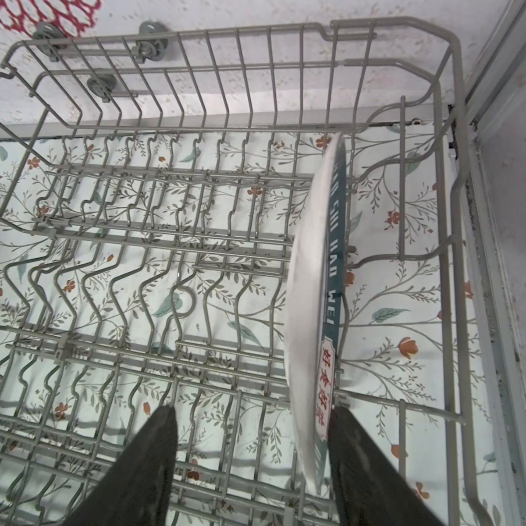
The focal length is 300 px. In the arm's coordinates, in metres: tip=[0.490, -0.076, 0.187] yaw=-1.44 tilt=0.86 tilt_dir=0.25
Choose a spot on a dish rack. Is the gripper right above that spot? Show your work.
Dish rack: pixel (154, 232)
Where the gripper would land: (277, 398)
Gap right in the image ≈ -0.124 m
Gap up in the image ≈ 0.149 m
Image right, in the arm's axes = (cos(yaw), sin(yaw)) = (cos(-1.44), sin(-1.44)) = (0.130, -0.991)
Image up, in the arm's axes = (-sin(yaw), cos(yaw)) = (0.991, 0.130)
Move = gap right × image right + gap up × image up = -0.124 × (0.130, -0.991) + 0.149 × (0.991, 0.130) = (0.132, 0.142) m
New position = tip + move = (0.490, -0.076) + (0.132, 0.142) = (0.622, 0.066) m
Distance to move = √(0.132² + 0.142²) = 0.194 m
Lined up (within 0.02 m)? 0.194 ≥ 0.02, so no
